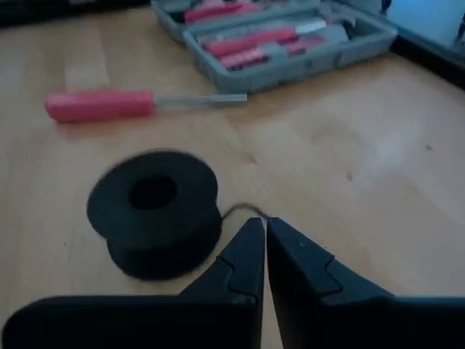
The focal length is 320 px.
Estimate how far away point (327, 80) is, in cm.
30.7
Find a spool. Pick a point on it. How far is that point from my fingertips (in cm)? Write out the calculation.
Where the fingertips would meet: pixel (263, 229), depth ≈ 10.9 cm
Spool: pixel (152, 248), depth ≈ 14.6 cm
Forward = object depth - fingertip depth = 14.6 - 10.9 = 3.7 cm
Right of the fingertips ≈ -4.8 cm
Down from the fingertips ≈ 1.5 cm
Total distance = sqrt(forward^2 + right^2 + down^2) = sqrt(3.7^2 + (-4.8)^2 + 1.5^2) = 6.2 cm
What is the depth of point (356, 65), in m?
0.33
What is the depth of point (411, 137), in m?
0.24
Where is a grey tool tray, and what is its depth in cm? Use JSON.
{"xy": [286, 69], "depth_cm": 28.5}
